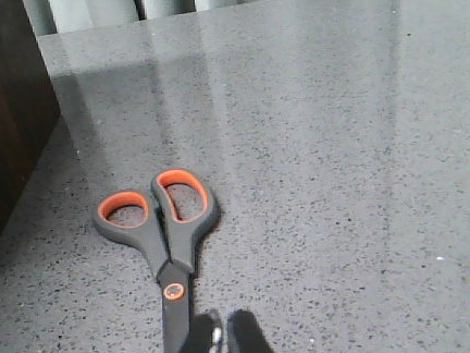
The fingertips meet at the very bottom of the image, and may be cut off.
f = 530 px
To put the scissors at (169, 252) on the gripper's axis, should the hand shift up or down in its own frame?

Down.

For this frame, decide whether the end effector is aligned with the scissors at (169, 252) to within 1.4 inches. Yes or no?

No.

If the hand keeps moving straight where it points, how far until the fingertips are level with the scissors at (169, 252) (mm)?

Roughly 180 millimeters.

